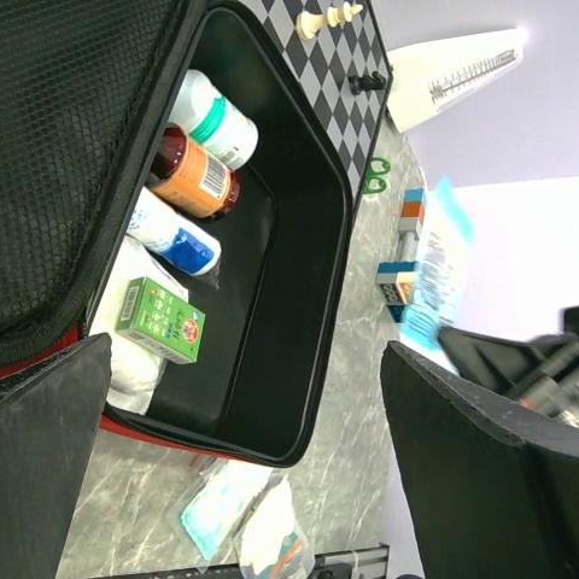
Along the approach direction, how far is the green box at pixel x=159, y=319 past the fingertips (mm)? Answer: Around 88mm to go.
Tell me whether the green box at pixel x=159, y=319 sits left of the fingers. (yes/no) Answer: yes
